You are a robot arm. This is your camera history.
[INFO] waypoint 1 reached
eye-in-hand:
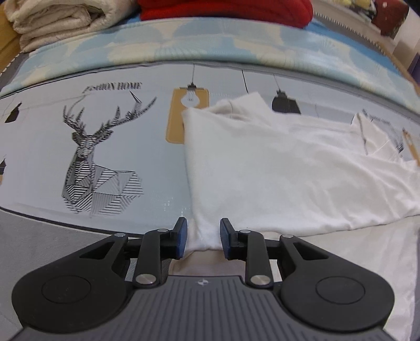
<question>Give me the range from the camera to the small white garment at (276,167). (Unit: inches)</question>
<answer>10.0</answer>
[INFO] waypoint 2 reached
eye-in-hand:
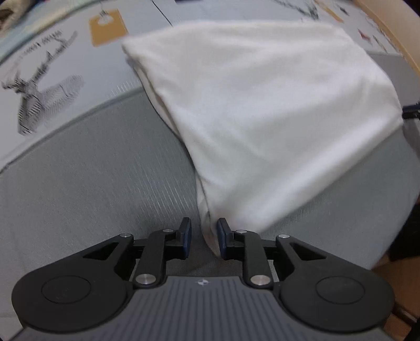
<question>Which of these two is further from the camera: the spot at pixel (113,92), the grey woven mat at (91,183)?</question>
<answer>spot at pixel (113,92)</answer>
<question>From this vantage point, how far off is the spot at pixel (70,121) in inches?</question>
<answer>7.5</answer>
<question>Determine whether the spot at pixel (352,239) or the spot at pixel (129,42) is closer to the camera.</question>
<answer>spot at pixel (352,239)</answer>
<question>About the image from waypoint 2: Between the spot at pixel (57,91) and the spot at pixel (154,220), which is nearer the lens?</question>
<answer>spot at pixel (154,220)</answer>
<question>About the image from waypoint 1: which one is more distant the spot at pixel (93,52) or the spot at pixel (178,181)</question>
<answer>spot at pixel (93,52)</answer>
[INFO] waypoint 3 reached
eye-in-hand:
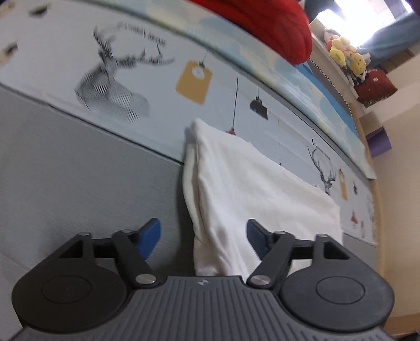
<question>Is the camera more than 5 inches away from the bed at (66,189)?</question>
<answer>Yes</answer>
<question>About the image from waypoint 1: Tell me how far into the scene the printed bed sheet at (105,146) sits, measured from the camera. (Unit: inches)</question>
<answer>10.4</answer>
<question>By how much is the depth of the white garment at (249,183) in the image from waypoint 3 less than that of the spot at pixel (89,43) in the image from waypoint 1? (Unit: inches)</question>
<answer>4.4</answer>
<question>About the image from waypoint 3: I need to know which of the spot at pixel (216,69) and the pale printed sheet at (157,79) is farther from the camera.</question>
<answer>spot at pixel (216,69)</answer>
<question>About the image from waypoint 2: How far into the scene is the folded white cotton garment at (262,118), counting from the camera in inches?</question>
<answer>7.9</answer>
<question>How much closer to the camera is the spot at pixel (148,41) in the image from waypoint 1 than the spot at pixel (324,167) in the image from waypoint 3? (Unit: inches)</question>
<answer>5.6</answer>
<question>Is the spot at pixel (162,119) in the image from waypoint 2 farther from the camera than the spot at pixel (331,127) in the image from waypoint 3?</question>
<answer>No</answer>
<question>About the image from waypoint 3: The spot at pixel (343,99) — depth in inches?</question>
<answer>45.8</answer>
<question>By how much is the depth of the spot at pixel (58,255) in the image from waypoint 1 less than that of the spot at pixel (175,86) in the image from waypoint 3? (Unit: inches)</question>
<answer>5.3</answer>
